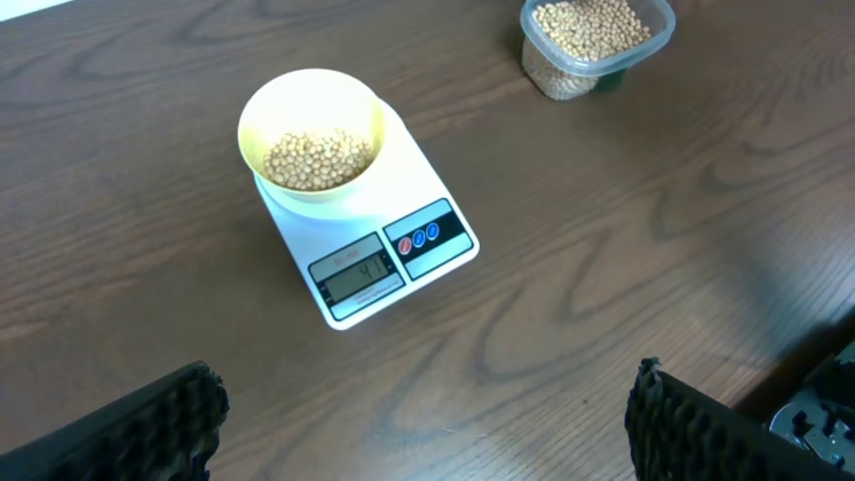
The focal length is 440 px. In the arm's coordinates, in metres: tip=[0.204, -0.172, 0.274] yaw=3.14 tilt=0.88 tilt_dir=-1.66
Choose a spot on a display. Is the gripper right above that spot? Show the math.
Display: pixel (366, 271)
Where the gripper would land: (395, 422)
Error right in the image ≈ -0.029 m
Error up in the image ≈ 0.119 m
Image right, in the arm's axes = (cos(yaw), sin(yaw)) = (cos(3.14), sin(3.14)) = (-1.000, 0.002)
Image up, in the arm's axes = (-sin(yaw), cos(yaw)) = (-0.002, -1.000)
Move = error right × image right + error up × image up = -0.029 × (-1.000, 0.002) + 0.119 × (-0.002, -1.000) = (0.029, -0.119) m
New position = tip + move = (0.204, -0.172) + (0.029, -0.119) = (0.233, -0.291) m
Distance to move = √(0.029² + (-0.119)²) = 0.122 m
Lined up (within 0.02 m)? 0.122 ≥ 0.02, so no
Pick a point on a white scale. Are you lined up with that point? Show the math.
White scale: pixel (378, 242)
Where the gripper would land: (395, 422)
Error right in the image ≈ -0.020 m
Error up in the image ≈ 0.146 m
Image right, in the arm's axes = (cos(yaw), sin(yaw)) = (cos(3.14), sin(3.14)) = (-1.000, 0.002)
Image up, in the arm's axes = (-sin(yaw), cos(yaw)) = (-0.002, -1.000)
Move = error right × image right + error up × image up = -0.020 × (-1.000, 0.002) + 0.146 × (-0.002, -1.000) = (0.020, -0.146) m
New position = tip + move = (0.204, -0.172) + (0.020, -0.146) = (0.224, -0.318) m
Distance to move = √(0.020² + (-0.146)²) = 0.147 m
Lined up (within 0.02 m)? 0.147 ≥ 0.02, so no
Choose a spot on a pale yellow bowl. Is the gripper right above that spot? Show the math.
Pale yellow bowl: pixel (313, 100)
Where the gripper would land: (395, 422)
Error right in the image ≈ -0.084 m
Error up in the image ≈ 0.262 m
Image right, in the arm's axes = (cos(yaw), sin(yaw)) = (cos(3.14), sin(3.14)) = (-1.000, 0.002)
Image up, in the arm's axes = (-sin(yaw), cos(yaw)) = (-0.002, -1.000)
Move = error right × image right + error up × image up = -0.084 × (-1.000, 0.002) + 0.262 × (-0.002, -1.000) = (0.083, -0.262) m
New position = tip + move = (0.204, -0.172) + (0.083, -0.262) = (0.287, -0.434) m
Distance to move = √(0.083² + (-0.262)²) = 0.275 m
Lined up (within 0.02 m)? 0.275 ≥ 0.02, so no
